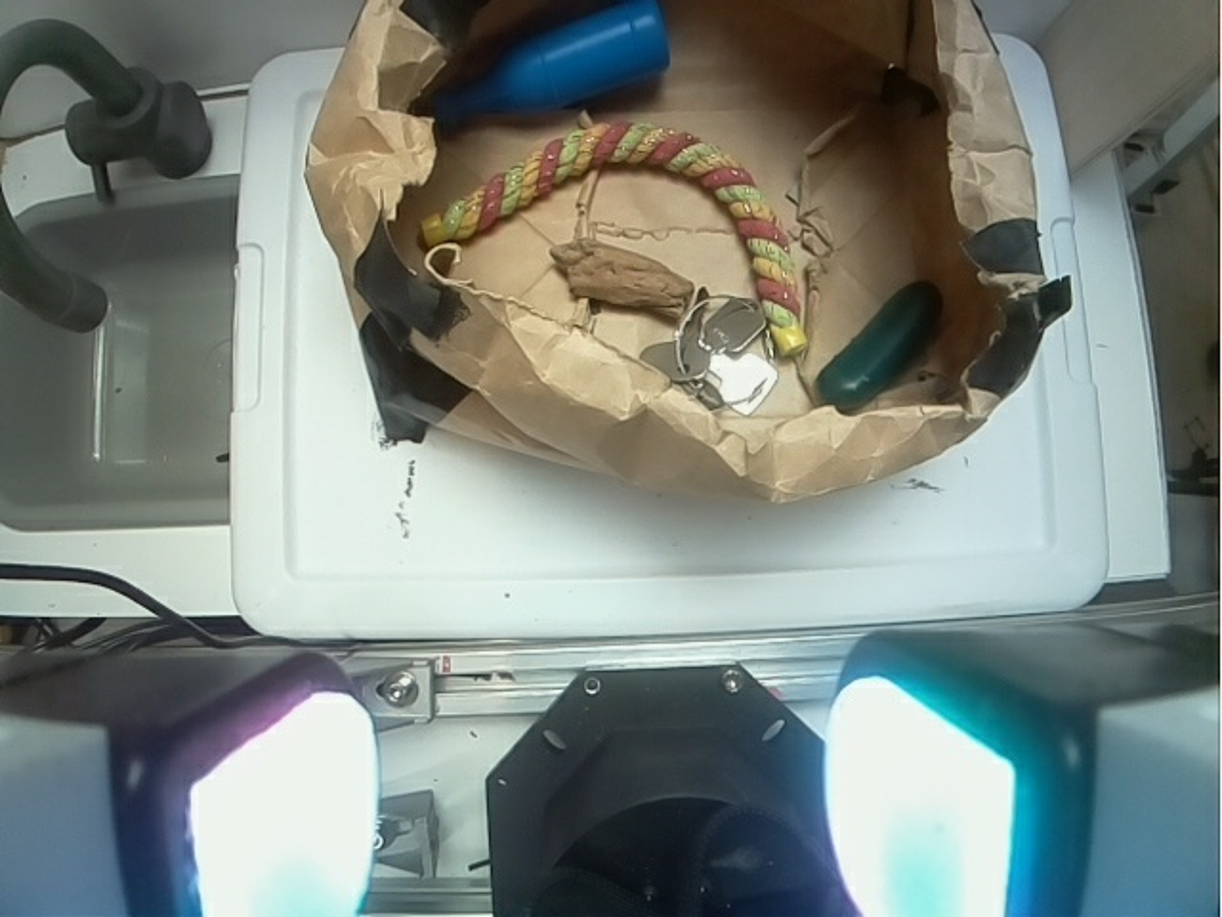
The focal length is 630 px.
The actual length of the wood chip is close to 0.066 metres.
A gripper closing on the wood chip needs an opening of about 0.025 metres.
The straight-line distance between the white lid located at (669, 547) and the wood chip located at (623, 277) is 0.124 metres.
